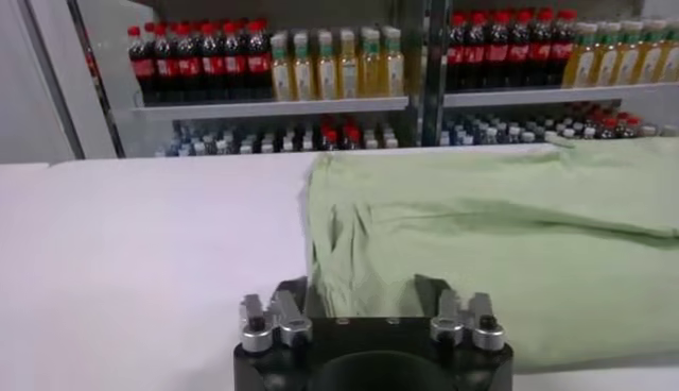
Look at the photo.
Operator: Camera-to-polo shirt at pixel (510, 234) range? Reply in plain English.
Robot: Looks like 295 millimetres.
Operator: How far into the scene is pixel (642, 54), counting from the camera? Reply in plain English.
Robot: About 1107 millimetres.
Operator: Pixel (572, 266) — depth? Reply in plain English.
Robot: 258 millimetres from the camera.
